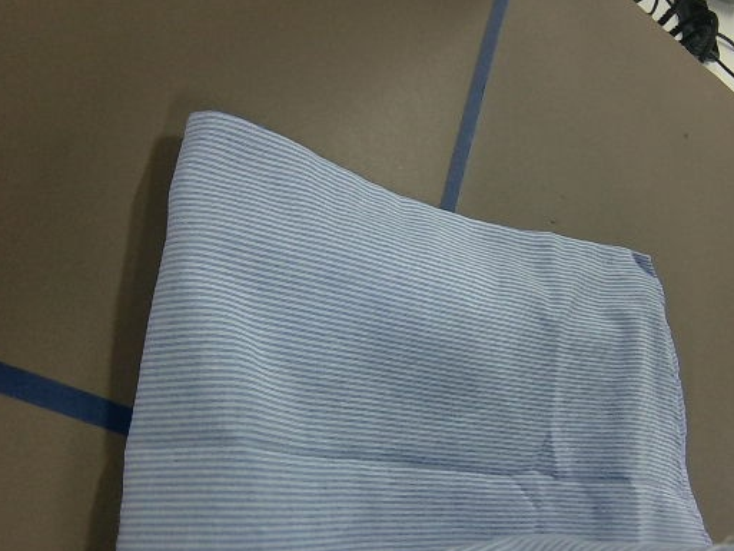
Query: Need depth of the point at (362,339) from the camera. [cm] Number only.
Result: 29.0
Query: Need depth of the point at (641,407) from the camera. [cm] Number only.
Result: 36.5
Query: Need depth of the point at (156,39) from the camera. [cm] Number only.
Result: 29.3
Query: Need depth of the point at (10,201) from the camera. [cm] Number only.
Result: 24.9
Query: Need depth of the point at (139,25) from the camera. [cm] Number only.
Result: 29.0
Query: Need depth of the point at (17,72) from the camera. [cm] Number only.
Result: 26.1
